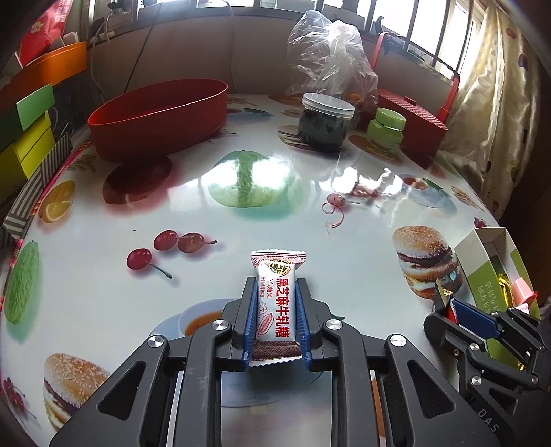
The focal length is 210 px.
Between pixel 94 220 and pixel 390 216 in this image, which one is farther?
pixel 390 216

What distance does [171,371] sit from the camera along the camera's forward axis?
6.2cm

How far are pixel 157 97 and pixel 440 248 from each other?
47.8 centimetres

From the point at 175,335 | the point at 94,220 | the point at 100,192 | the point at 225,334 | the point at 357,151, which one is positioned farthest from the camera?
the point at 357,151

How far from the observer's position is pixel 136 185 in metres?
0.175

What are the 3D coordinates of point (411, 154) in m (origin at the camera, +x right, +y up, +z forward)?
(0.256, 0.143, 0.313)

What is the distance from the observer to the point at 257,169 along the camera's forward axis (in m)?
0.208

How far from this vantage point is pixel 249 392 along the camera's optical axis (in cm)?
8.9

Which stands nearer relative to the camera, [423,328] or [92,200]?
[423,328]

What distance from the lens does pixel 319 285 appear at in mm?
136

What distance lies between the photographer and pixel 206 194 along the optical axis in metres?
0.177

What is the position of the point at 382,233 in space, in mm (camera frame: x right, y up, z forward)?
(98, -2, 173)

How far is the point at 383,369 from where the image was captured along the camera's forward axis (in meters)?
0.061

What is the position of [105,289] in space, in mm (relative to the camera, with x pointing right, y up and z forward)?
(-118, -41, 110)

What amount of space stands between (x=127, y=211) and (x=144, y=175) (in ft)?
0.166

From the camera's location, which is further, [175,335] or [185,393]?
[175,335]

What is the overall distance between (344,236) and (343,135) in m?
0.167

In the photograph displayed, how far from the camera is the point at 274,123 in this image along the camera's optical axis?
0.290m

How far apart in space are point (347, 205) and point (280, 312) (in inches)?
5.01

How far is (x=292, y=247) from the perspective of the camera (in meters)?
0.153

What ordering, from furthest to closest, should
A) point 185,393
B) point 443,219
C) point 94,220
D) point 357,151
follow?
point 357,151
point 443,219
point 94,220
point 185,393

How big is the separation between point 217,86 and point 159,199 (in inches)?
9.06

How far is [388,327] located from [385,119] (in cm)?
28.8
